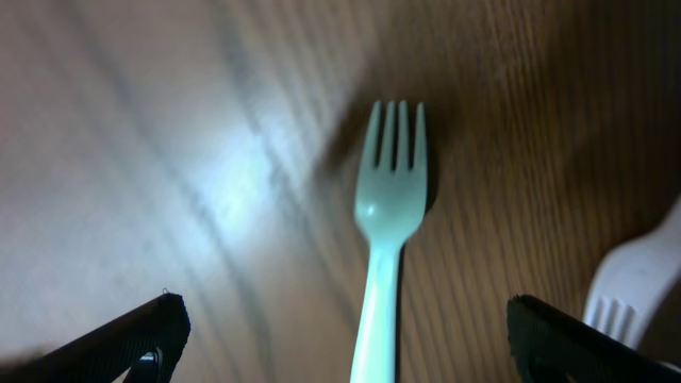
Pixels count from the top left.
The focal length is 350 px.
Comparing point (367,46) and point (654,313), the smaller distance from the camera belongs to point (367,46).
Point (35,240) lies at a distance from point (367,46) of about 19 cm.
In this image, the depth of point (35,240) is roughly 17 cm.
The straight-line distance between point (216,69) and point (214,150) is 3 cm.
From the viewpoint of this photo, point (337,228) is 15 cm away.
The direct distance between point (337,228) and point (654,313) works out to 14 cm.
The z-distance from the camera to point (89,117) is 14 cm.
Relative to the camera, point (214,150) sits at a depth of 14 cm.
